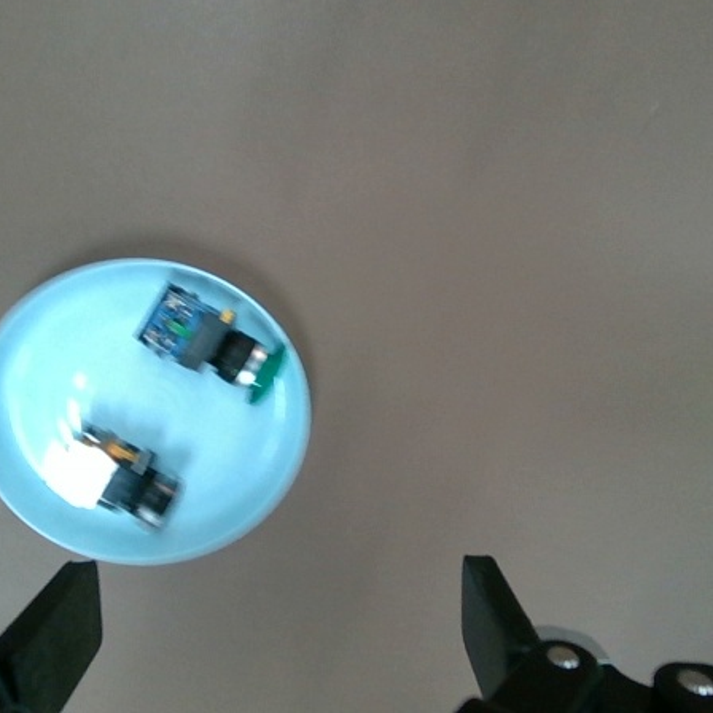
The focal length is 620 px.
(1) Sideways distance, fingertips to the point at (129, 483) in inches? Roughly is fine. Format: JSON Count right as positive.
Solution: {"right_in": -4}
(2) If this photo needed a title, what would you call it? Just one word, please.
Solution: Electronics
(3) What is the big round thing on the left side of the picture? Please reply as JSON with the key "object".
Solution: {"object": "light blue dish"}
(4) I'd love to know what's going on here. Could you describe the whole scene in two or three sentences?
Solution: A shiny light blue dish sits on a plain greyish-brown surface, holding two small, slightly blurry gadgets that look like electronic parts. Black gripper fingers reach in from the bottom of the view, and the rest of the surface is empty.
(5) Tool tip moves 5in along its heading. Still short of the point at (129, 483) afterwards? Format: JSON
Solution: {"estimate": true}
